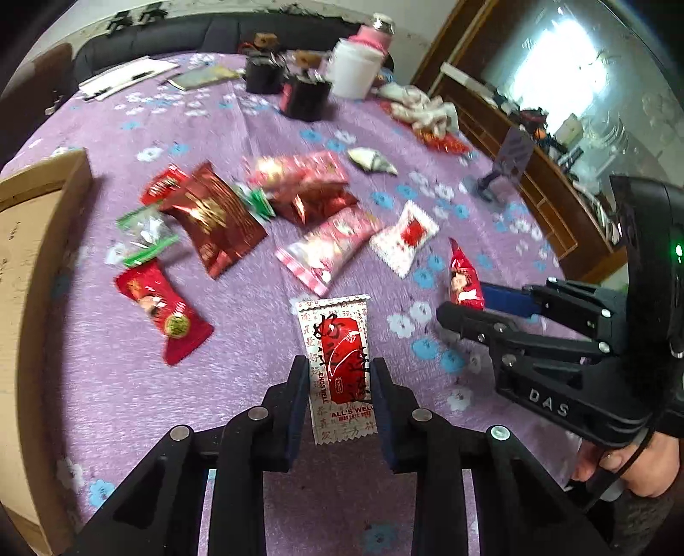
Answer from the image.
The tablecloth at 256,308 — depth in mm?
153 mm.
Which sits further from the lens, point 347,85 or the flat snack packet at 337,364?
Point 347,85.
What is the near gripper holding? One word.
packet
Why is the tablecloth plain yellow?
The tablecloth isn't plain yellow; it's purple with blue and white flowers.
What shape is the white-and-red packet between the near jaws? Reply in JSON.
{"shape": "rectangular"}
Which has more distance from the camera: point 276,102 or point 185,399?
Point 276,102.
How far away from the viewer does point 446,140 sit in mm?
374 mm.
